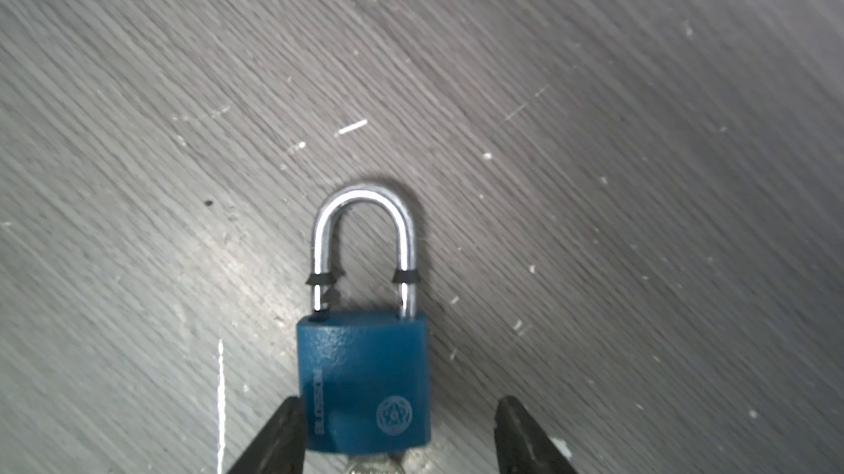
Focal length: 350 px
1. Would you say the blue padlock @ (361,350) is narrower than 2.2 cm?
Nope.
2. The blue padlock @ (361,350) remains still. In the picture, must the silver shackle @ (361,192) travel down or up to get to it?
Down.
